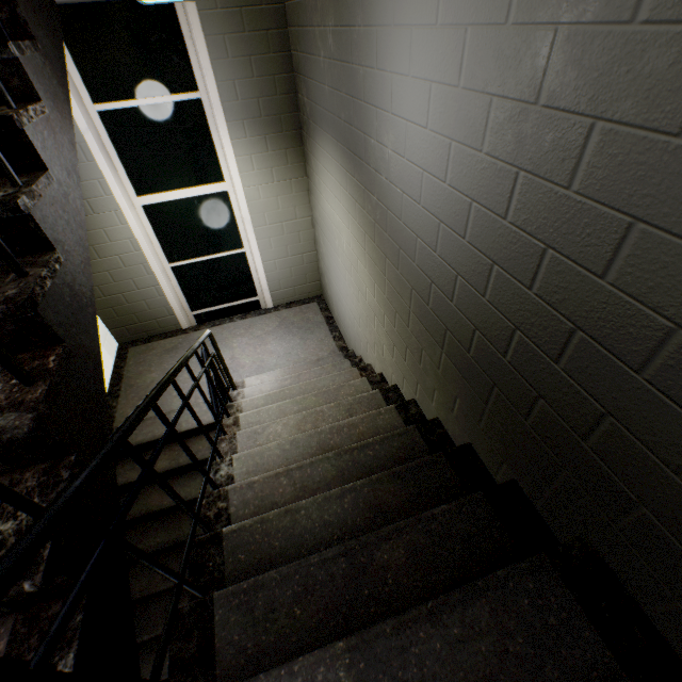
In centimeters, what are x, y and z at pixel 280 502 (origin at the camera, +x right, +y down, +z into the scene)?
(-33, 89, 188)

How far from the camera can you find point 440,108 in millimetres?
1365

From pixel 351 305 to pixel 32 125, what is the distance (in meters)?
2.78

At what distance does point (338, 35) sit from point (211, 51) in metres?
1.74

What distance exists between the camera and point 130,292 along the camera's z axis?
440 centimetres

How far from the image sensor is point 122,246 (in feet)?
13.2

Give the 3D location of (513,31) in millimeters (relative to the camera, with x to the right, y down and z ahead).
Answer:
(488, -879, 968)

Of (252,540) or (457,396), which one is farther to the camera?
(457,396)

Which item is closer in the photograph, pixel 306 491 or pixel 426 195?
pixel 426 195

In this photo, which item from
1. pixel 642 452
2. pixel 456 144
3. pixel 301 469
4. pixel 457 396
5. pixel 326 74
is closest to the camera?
pixel 642 452

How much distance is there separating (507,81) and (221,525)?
224 centimetres

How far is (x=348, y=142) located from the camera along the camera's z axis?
8.07 ft

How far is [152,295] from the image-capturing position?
452 centimetres

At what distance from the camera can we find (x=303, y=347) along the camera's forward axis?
4512 mm

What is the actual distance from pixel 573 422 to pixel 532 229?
2.12 feet

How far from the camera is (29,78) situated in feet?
4.27

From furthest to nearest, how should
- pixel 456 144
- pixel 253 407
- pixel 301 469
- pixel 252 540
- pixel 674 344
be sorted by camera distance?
pixel 253 407
pixel 301 469
pixel 252 540
pixel 456 144
pixel 674 344

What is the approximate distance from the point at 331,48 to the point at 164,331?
160 inches

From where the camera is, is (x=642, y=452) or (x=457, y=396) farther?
(x=457, y=396)

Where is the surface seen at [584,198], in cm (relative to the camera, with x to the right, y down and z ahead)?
(64, -37, 89)

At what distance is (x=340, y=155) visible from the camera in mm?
2721

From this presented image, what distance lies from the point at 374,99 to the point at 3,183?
1.73 meters

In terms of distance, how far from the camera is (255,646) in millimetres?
1188
